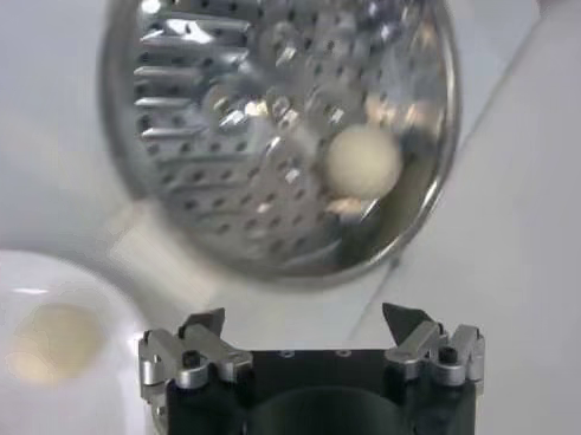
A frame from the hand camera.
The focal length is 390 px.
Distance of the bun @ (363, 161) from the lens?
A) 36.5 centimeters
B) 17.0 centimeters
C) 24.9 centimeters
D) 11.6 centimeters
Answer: A
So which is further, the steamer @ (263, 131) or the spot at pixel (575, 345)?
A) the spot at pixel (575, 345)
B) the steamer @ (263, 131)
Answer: A
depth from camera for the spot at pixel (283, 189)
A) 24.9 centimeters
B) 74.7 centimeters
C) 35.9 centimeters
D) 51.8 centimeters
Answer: C
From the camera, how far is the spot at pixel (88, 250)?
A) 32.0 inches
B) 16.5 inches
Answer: B
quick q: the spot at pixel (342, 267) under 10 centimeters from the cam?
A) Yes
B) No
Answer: B
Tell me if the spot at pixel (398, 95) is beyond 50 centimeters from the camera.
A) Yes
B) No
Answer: B
